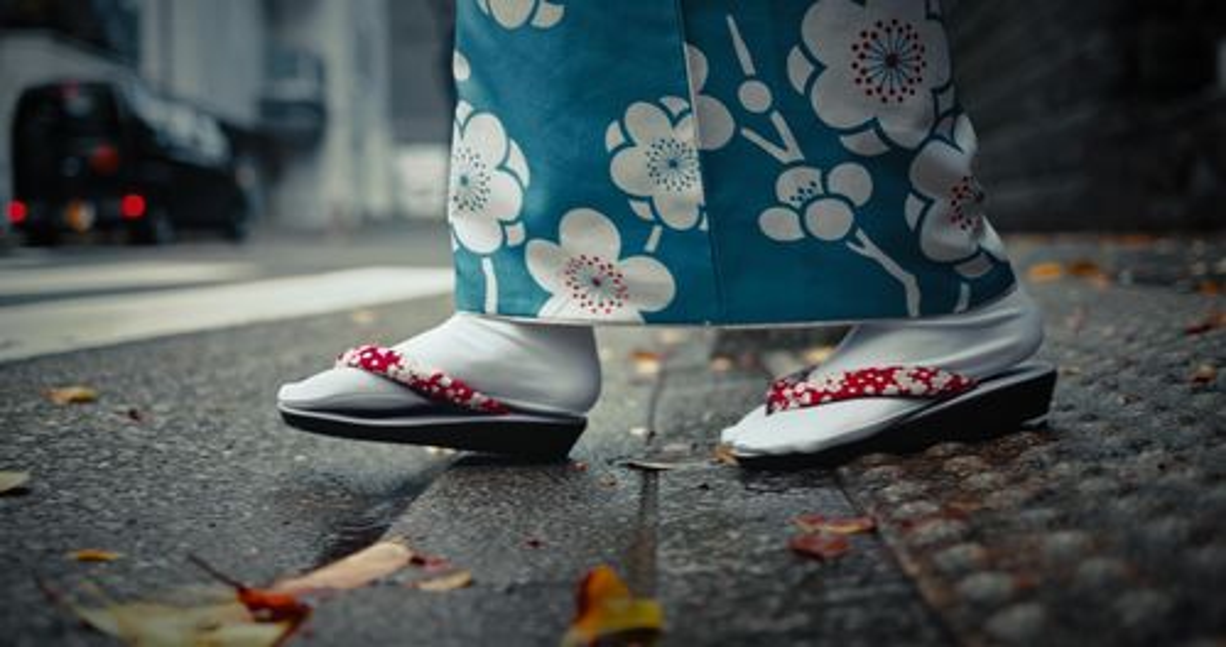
Question: In the real world, how long is the split-toe sock at pixel (883, 349)?
Answer: Roughly 22.9cm.

Question: Longest visible extent of the black sandal sole at pixel (942, 422)?
Answer: Roughly 22.3cm.

Question: When you look at this picture and think about how far things are from the camera, which would you say is nearer, the fallen leaf at pixel (351, 569) or the red floral sandal strap at pixel (866, 385)?
Answer: The fallen leaf.

Question: I want to know how far the split-toe sock at pixel (883, 349) is from the camera.
Answer: Roughly 120.1cm.

